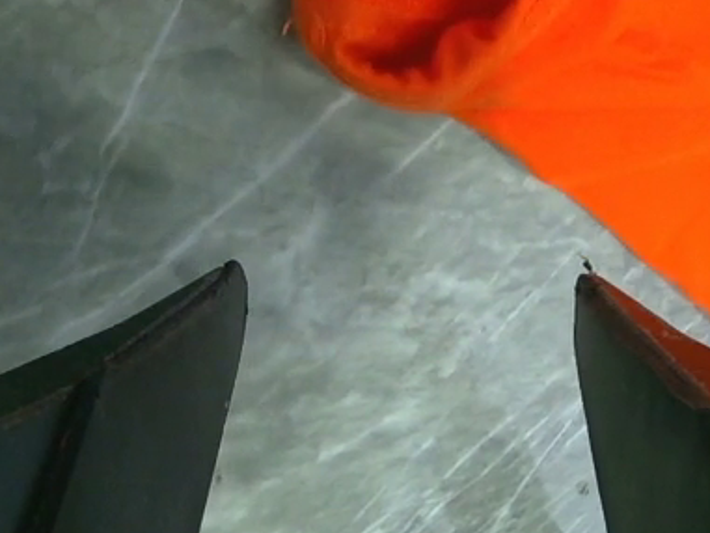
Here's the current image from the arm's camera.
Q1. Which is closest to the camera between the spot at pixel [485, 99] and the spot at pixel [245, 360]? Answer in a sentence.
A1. The spot at pixel [485, 99] is in front.

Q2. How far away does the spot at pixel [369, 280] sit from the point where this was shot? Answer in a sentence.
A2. The depth is 21.3 cm.

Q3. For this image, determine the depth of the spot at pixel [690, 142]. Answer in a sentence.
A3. It's 23.9 cm away.

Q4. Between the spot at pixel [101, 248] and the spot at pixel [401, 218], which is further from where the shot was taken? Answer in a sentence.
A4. I think the spot at pixel [401, 218].

